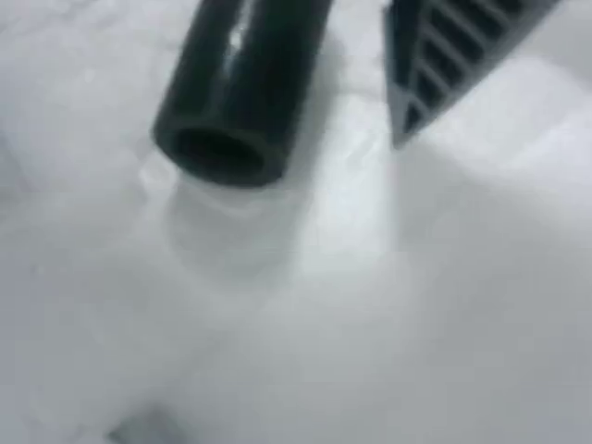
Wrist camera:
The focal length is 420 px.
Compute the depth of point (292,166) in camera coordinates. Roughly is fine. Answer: approx. 12 cm
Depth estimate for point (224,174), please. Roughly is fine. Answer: approx. 11 cm
